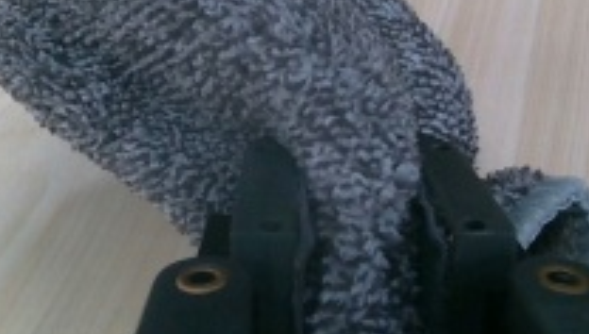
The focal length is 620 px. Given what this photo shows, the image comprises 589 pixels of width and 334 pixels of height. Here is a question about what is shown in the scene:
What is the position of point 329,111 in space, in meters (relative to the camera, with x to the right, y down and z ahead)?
(0.005, -0.008, 0.092)

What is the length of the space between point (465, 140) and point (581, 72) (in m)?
0.128

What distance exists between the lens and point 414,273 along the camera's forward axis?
8.4cm

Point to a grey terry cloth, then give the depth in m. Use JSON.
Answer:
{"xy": [239, 43], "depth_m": 0.093}

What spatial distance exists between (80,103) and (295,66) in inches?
1.51

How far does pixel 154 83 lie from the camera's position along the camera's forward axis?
0.099 metres

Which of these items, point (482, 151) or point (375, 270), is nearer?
point (375, 270)

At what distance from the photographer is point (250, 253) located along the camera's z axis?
0.247 feet

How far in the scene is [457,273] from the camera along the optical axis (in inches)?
2.96

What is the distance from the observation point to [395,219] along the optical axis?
8.6cm

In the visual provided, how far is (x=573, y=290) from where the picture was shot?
70mm

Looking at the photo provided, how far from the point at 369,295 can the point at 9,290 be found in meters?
0.111

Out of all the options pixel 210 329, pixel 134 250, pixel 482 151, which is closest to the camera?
pixel 210 329

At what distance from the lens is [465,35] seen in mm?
214

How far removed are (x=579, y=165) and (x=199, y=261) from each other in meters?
0.152

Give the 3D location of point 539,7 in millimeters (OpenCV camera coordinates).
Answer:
(90, -59, 225)

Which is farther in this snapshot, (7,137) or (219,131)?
(7,137)

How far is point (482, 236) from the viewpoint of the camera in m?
0.074
